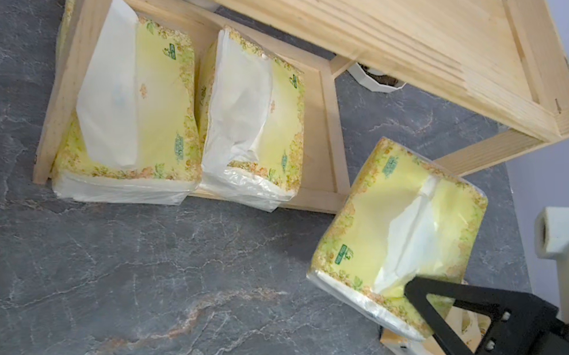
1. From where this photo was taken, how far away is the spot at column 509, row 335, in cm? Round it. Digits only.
25
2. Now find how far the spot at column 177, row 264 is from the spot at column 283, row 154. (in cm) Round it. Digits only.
12
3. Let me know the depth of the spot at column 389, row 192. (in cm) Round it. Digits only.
31
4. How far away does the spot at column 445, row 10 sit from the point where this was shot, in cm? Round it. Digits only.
24
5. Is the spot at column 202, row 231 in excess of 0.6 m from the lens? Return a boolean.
False
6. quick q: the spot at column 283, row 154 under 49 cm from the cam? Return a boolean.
True
